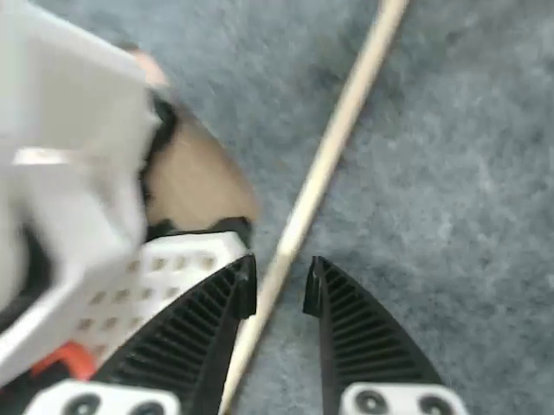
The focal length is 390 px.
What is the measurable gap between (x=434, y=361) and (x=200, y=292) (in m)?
0.081

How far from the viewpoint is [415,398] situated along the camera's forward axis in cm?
7.7

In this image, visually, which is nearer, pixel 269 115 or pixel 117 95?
pixel 117 95

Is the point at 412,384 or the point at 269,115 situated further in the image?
the point at 269,115

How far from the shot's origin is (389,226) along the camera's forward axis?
0.126 meters

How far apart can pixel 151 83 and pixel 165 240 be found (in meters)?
0.054

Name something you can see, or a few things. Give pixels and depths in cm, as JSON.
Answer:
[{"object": "loose wooden chopstick", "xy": [333, 147], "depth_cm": 12.3}]

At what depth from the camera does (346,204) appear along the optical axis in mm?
127

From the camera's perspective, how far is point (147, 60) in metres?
0.133

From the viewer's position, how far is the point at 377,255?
0.128 m

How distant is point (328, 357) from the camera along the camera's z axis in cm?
8.8

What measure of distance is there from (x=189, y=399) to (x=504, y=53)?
0.124m

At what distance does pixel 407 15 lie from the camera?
0.118m

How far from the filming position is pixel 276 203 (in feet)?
0.429

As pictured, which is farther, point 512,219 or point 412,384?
point 512,219

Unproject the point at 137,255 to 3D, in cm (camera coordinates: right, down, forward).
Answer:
(-4.8, 1.5, 12.7)

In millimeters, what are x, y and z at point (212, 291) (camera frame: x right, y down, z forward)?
(-20, 23, 108)

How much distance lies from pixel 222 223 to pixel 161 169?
3.0cm
